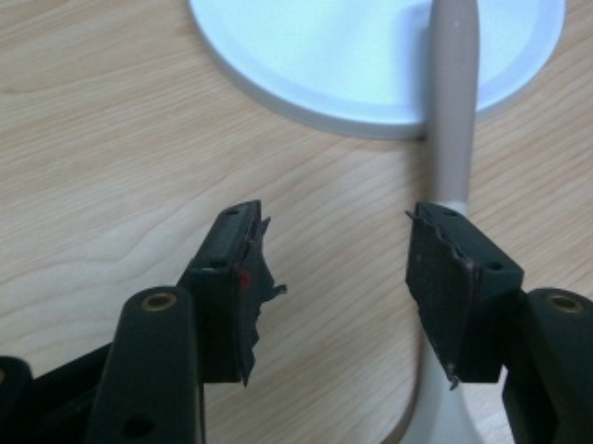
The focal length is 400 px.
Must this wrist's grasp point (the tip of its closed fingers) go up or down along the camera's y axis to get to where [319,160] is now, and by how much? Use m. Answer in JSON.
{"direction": "up", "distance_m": 0.037}

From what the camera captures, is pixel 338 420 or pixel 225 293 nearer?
pixel 225 293

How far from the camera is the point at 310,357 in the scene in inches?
6.31

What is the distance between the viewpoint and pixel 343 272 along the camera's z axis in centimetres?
17.3

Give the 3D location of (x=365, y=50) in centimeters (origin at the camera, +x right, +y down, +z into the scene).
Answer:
(3.6, -8.8, 20.7)

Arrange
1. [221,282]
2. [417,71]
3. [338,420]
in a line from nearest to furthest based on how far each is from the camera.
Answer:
[221,282], [338,420], [417,71]

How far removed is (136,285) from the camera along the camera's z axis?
16.9 cm

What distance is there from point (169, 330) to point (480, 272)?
0.180ft

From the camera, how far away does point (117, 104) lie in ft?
0.659

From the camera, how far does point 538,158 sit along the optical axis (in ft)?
0.638

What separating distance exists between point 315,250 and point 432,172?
0.060m

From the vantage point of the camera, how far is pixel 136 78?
207mm

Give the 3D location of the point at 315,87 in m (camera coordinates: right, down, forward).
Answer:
(0.009, -0.065, 0.196)

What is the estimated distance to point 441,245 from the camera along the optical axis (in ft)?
0.278

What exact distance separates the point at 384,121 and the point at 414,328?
93mm

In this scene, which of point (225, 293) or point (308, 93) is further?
point (308, 93)

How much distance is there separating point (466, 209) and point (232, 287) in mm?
122

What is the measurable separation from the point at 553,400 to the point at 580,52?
238 millimetres

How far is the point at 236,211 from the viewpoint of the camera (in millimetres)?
100

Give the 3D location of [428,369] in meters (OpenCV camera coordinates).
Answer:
(0.051, 0.057, 0.155)

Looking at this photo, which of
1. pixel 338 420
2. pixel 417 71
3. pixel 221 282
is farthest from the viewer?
pixel 417 71

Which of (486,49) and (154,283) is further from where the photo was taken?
(486,49)

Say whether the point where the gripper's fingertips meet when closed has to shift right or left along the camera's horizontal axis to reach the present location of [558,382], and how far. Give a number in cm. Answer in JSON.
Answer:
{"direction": "right", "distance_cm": 2.6}

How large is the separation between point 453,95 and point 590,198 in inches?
3.33

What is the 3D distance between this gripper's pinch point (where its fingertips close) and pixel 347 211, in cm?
7.2

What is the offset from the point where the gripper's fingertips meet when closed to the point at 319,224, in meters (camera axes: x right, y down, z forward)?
(0.000, -0.006, 0.067)

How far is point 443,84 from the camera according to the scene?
0.175 meters
